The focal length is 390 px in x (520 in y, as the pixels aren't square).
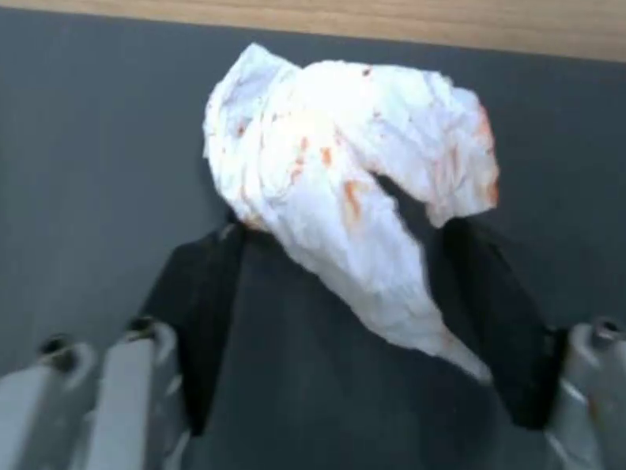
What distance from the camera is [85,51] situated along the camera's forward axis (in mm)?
147

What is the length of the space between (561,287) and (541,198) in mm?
24

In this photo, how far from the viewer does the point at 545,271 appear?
111mm

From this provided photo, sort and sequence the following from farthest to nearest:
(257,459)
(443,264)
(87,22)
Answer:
(87,22)
(443,264)
(257,459)

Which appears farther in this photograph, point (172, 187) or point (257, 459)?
point (172, 187)

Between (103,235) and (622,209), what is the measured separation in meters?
0.16

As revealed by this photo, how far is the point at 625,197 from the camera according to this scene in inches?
4.82

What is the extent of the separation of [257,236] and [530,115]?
103 millimetres

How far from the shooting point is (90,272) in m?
0.11

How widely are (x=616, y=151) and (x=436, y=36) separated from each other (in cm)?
7.1

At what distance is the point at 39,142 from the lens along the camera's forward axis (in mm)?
128

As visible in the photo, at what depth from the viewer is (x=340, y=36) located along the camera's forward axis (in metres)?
0.15

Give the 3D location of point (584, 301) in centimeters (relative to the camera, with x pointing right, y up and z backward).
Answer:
(7.7, -1.4, -10.7)

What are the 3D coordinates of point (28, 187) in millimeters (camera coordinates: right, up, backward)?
(-90, 11, -120)

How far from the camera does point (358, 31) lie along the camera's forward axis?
0.15 m

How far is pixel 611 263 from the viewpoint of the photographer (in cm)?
11.2

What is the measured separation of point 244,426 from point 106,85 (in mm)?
106

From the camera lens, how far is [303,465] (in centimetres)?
9.2

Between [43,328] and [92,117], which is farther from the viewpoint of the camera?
[92,117]

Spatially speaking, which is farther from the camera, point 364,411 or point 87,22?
point 87,22

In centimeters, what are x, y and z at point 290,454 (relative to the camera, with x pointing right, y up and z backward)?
(-0.6, -4.0, -9.3)

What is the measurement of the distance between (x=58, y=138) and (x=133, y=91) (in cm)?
2.7

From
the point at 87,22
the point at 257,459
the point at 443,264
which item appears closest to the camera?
the point at 257,459
